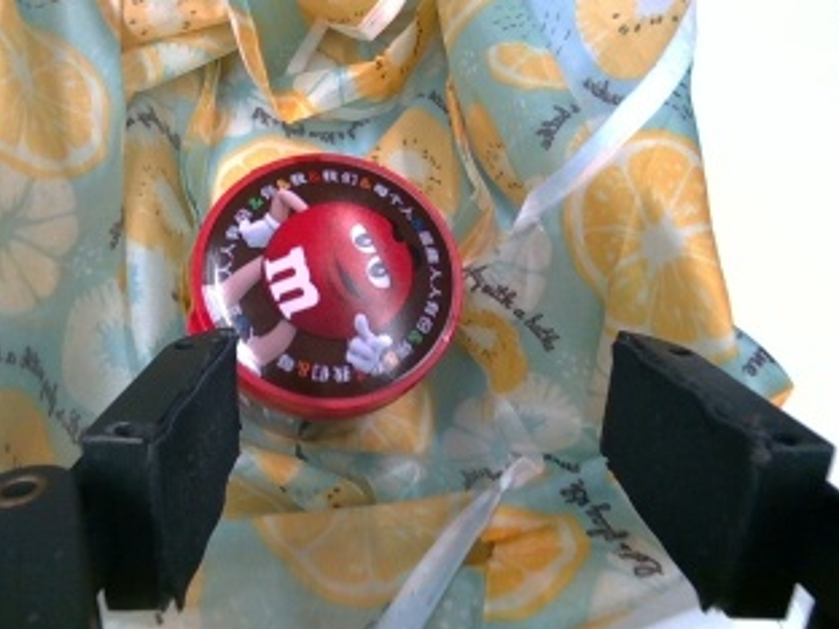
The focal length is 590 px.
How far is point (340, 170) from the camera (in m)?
0.145
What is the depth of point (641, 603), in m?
0.124
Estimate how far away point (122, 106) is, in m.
0.176
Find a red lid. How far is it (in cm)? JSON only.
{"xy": [324, 264], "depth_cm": 13.5}
